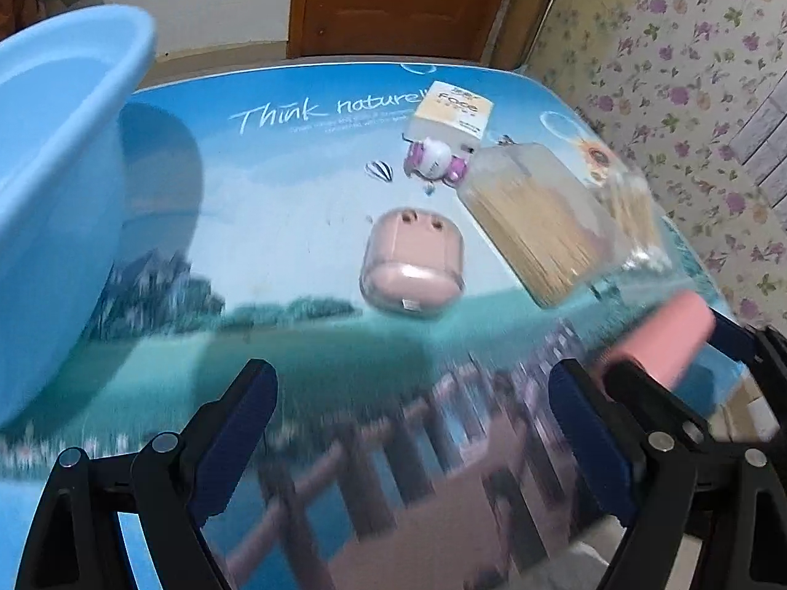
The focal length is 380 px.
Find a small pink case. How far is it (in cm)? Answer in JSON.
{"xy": [412, 265], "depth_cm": 14.4}
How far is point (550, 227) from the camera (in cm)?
18.5
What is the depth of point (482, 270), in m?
0.185
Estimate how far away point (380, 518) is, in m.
0.109
